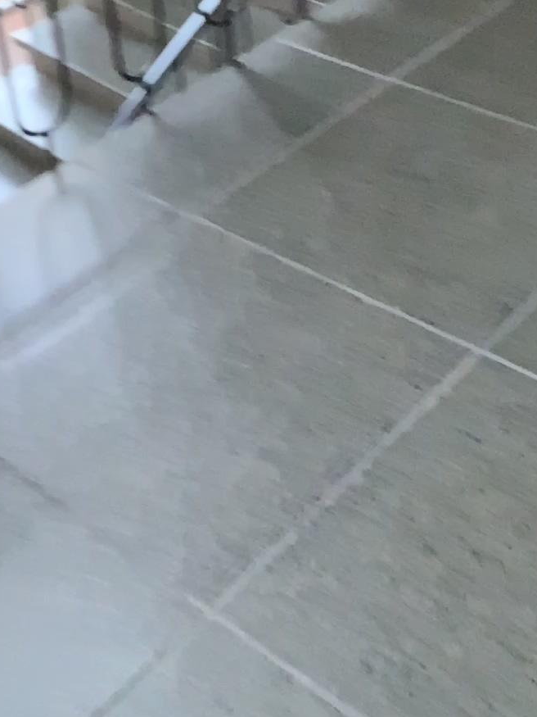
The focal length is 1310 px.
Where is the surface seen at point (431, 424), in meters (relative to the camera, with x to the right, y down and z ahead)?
(0.26, 0.10, 2.14)

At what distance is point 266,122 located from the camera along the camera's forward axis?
2.88m

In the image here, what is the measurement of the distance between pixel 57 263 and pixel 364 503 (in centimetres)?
85

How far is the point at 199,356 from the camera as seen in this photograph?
2.31 metres

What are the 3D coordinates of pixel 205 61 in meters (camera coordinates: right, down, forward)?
(-0.15, -0.71, 3.08)

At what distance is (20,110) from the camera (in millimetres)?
2647

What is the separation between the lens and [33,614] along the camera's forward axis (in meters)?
1.91

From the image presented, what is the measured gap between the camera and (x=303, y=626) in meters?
1.86

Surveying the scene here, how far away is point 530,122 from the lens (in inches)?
110

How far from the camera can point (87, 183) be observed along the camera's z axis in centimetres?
274

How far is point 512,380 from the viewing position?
2201mm

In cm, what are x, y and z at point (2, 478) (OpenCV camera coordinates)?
(-42, 19, 211)

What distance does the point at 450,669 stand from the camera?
5.89 feet
